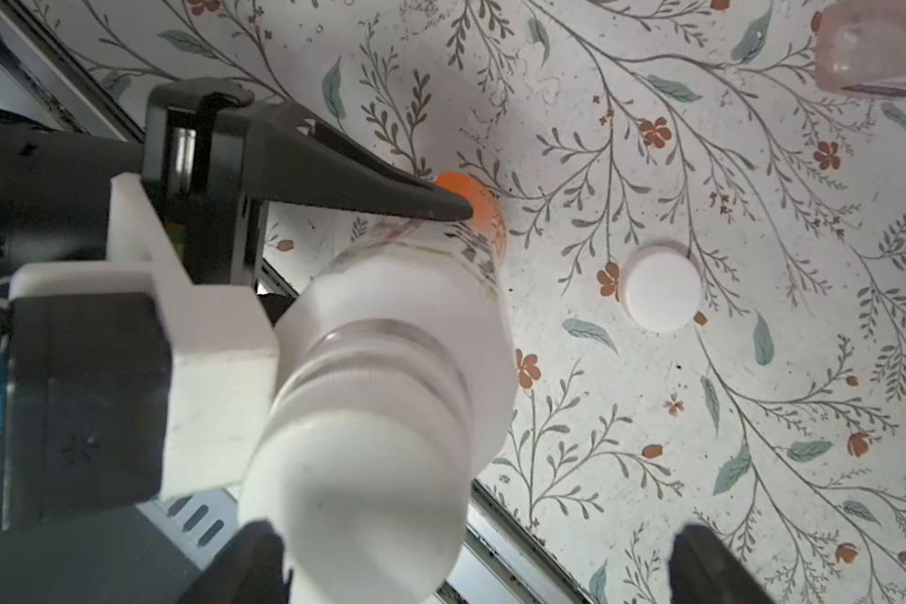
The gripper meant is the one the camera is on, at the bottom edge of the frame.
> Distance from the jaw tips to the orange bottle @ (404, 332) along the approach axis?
1.6 inches in the pointing direction.
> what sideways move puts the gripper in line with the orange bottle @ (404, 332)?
Just about 0.6 inches left.
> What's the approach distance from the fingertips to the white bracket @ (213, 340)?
1.3 inches along the approach axis.
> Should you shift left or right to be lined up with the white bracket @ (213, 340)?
Left!
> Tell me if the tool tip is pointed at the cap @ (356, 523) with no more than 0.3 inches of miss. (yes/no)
no
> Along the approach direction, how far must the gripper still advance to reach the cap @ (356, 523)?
0.3 inches or so.
